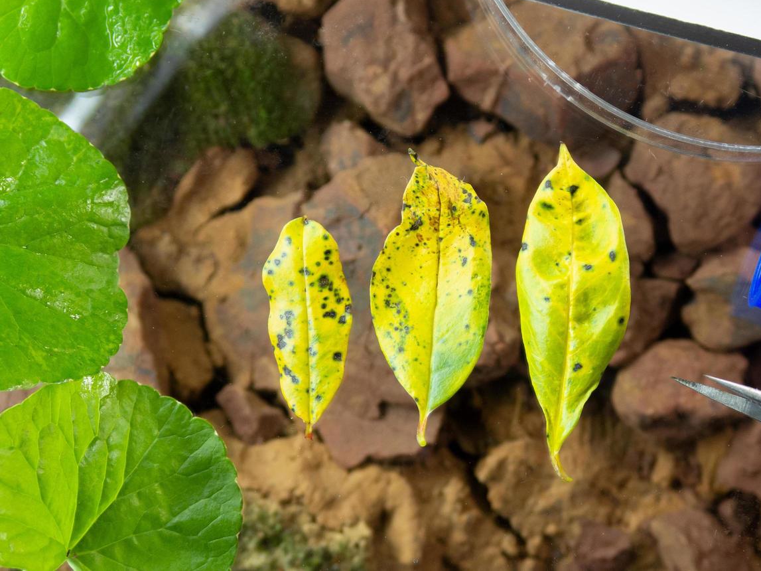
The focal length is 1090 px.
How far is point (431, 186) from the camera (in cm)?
20.0
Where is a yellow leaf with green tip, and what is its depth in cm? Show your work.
Pixel: (570, 294)
Edge pixels: (564, 479), (568, 151)
Apparent size = sqrt((568 - 564)**2 + (479 - 151)**2) = 328 px
True size ~ 5.9 cm
Distance from the camera = focal length * true size / apparent size = 1090 * 5.9 / 328 = 19.6 cm
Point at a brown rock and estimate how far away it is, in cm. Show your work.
Pixel: (580, 499)
Edge pixels: (477, 477), (684, 499)
Apparent size = sqrt((684 - 477)**2 + (499 - 477)**2) = 208 px
True size ~ 3.9 cm
Distance from the camera = focal length * true size / apparent size = 1090 * 3.9 / 208 = 20.4 cm
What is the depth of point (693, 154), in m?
0.209
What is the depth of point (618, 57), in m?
0.211
